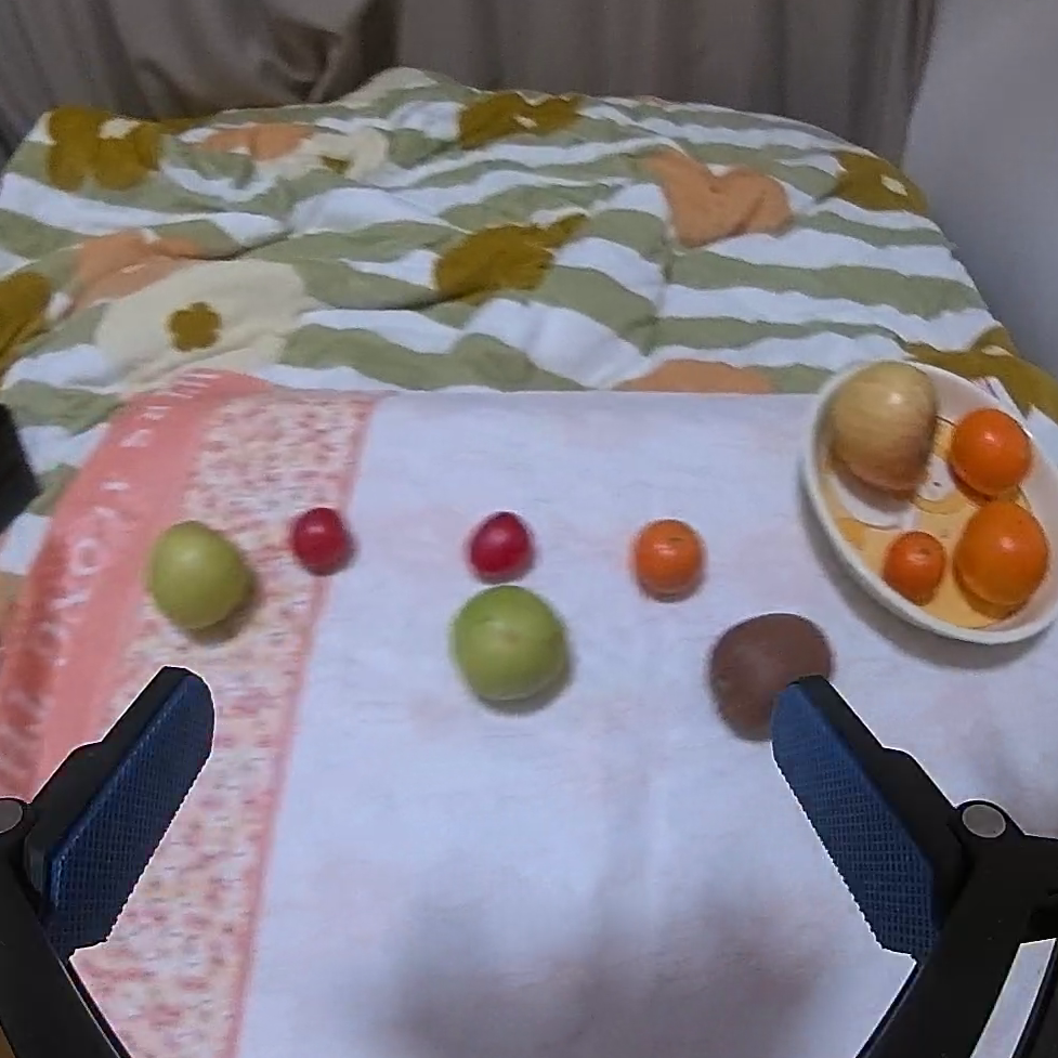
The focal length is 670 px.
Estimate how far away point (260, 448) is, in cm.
40.2
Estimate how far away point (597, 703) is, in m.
0.298
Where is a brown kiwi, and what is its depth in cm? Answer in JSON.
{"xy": [761, 656], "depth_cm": 26.8}
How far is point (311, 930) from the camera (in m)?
0.237
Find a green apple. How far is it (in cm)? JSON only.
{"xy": [509, 642], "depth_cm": 27.5}
